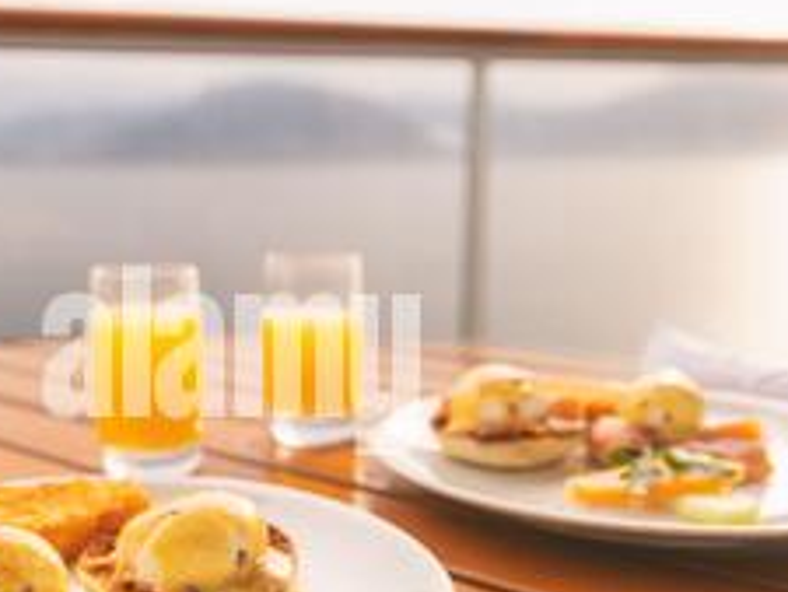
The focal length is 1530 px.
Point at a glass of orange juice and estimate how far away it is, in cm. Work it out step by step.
Pixel: (145, 366)
Edge pixels: (141, 264), (152, 474)
Size in the image = sqrt((152 - 141)**2 + (474 - 264)**2) = 210 px
Actual size ~ 11.0 cm
Depth = focal length * actual size / size in the image = 1530 * 11.0 / 210 = 80.1 cm
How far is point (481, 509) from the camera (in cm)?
65.5
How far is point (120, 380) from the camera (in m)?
0.793
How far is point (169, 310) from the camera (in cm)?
82.0
